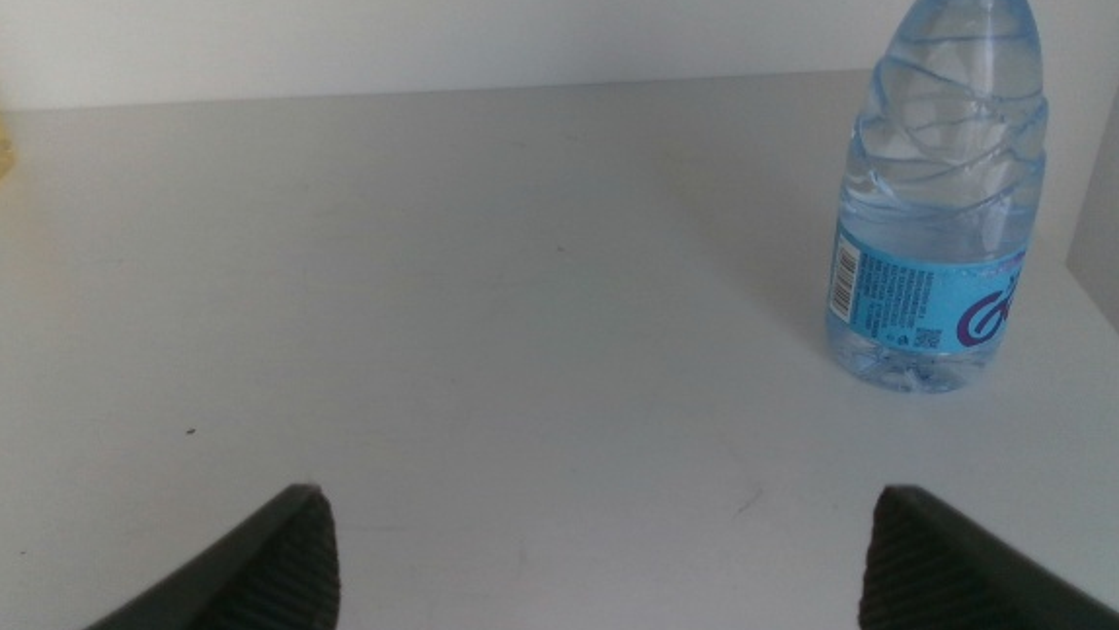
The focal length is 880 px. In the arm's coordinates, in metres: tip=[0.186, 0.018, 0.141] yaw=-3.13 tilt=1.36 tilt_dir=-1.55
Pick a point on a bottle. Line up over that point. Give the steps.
Bottle: pixel (940, 190)
Spot straight below the gripper: below the picture
Gap right in the picture ≈ 0.115 m
Gap up in the picture ≈ 0.181 m
Picture right, in the arm's axes = (cos(yaw), sin(yaw)) = (cos(-3.13), sin(-3.13)) = (-1.000, -0.012)
Picture up, in the arm's axes = (-sin(yaw), cos(yaw)) = (0.012, -1.000)
Move = gap right × picture right + gap up × picture up = 0.115 × (-1.000, -0.012) + 0.181 × (0.012, -1.000) = (-0.113, -0.182) m
Target = tip + move = (0.186, 0.018) + (-0.113, -0.182) = (0.073, -0.164) m
Distance to move = √((-0.113)² + (-0.182)²) = 0.214 m
Lined up to begin with (within 0.02 m)? 0.214 ≥ 0.02, so no
